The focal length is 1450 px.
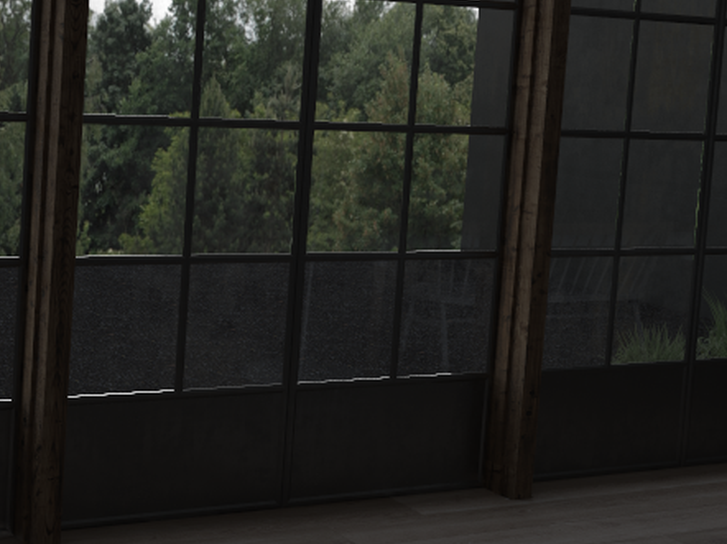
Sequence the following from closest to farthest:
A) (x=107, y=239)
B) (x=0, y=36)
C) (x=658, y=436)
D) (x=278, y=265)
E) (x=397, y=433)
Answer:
(x=0, y=36)
(x=107, y=239)
(x=278, y=265)
(x=397, y=433)
(x=658, y=436)

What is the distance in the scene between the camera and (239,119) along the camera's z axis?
4563mm

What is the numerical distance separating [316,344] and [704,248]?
1724 mm

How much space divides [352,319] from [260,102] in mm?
820

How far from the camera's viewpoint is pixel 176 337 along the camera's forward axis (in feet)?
15.0

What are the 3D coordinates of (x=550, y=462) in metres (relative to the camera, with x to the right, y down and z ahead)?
(0.67, 0.69, 5.51)

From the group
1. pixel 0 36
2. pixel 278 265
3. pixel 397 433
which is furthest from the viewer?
pixel 397 433

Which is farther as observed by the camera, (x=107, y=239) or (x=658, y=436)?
(x=658, y=436)

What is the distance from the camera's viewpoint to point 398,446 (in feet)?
16.8

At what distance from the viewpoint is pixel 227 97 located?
178 inches

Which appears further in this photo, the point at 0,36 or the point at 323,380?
the point at 323,380

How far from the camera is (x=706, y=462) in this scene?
5.94m

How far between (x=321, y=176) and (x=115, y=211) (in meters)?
0.74

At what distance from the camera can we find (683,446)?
19.2 ft

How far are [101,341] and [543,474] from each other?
1.87m

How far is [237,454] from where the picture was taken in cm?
476

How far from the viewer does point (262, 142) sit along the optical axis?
462 cm

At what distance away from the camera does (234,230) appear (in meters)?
4.62

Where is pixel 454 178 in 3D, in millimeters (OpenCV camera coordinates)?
(307, -323, 5066)

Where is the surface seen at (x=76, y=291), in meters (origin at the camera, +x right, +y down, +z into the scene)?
(-0.86, 0.06, 4.35)

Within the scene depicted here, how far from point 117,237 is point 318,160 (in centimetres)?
74

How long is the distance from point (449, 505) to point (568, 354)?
30.0 inches

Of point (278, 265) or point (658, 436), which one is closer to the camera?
point (278, 265)
